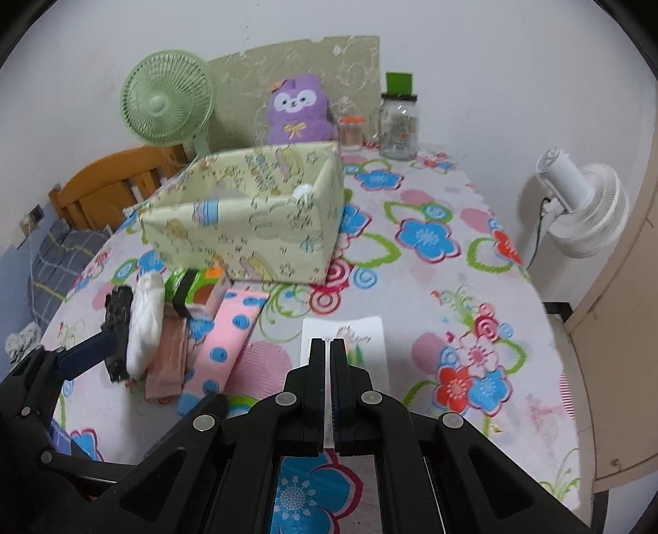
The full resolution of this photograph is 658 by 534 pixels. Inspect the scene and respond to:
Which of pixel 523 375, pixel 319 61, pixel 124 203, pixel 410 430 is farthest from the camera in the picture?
pixel 124 203

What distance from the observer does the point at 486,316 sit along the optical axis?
209mm

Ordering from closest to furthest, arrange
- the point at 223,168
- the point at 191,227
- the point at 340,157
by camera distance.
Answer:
the point at 191,227 → the point at 340,157 → the point at 223,168

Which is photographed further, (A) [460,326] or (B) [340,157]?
(B) [340,157]

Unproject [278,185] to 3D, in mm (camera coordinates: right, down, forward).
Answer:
(-67, -111, 334)

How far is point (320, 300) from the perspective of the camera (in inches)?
9.57

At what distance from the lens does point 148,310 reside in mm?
183

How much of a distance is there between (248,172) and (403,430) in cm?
34.4

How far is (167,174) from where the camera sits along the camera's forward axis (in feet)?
2.108

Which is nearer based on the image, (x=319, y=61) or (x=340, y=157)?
(x=340, y=157)

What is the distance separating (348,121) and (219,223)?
403 millimetres

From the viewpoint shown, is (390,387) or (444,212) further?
(444,212)

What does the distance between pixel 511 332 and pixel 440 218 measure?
0.185 metres

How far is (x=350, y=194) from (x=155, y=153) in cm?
63.2

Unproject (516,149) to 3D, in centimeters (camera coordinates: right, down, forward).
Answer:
(51.0, -32.9, 51.9)

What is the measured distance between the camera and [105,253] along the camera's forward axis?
0.354 m

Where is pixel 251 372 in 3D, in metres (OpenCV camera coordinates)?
(-0.063, 0.085, 0.193)

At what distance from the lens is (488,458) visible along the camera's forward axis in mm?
45

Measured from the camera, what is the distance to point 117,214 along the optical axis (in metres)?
0.771

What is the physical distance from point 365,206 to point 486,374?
26.5 centimetres

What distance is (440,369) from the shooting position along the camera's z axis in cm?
18.0

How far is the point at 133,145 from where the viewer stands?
1.957ft

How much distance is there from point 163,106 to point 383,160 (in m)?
0.452
